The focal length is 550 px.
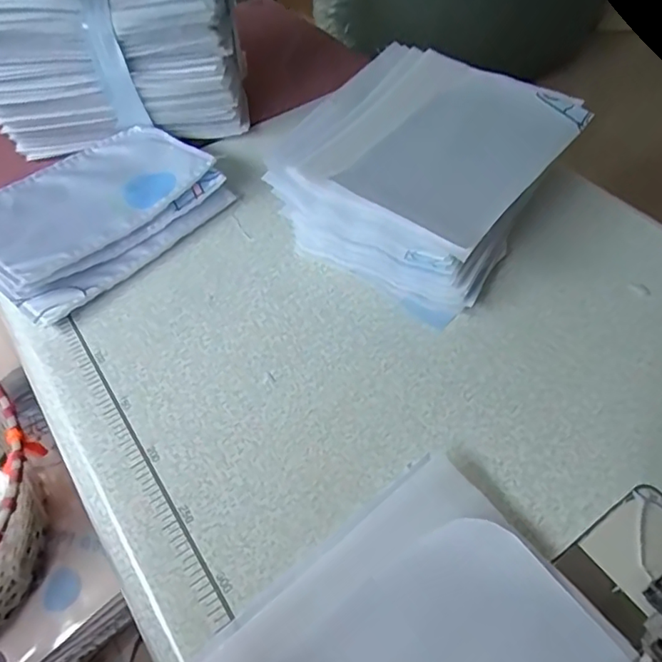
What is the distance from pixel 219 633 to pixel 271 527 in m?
0.064

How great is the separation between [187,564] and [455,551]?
0.523 feet

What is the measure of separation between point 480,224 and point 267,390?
7.82 inches

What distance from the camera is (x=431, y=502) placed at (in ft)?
1.078

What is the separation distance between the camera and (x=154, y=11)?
1.536ft

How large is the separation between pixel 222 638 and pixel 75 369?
0.227m

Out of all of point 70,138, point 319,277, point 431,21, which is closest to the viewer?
point 319,277

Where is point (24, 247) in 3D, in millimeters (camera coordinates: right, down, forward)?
(-259, -70, 464)

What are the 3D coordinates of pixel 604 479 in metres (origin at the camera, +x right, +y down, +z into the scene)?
(0.175, 0.094, 0.350)

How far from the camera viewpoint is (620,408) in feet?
1.241

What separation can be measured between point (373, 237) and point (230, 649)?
29.0 cm

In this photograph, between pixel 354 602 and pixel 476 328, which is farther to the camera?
pixel 476 328

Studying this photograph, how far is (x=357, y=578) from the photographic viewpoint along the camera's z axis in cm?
30.8

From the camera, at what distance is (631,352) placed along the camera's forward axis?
0.410 metres

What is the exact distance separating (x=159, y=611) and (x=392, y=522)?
0.469 ft

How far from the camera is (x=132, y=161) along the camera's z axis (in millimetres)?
529

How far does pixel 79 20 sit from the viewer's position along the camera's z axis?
47.5cm

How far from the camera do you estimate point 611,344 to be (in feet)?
1.355

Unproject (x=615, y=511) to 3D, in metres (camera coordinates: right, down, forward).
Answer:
(0.176, 0.111, 0.338)

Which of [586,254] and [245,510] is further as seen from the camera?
[586,254]

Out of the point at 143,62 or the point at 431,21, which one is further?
the point at 431,21

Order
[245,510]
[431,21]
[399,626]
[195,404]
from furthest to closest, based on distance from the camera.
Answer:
[431,21]
[195,404]
[245,510]
[399,626]

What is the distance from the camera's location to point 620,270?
460 millimetres
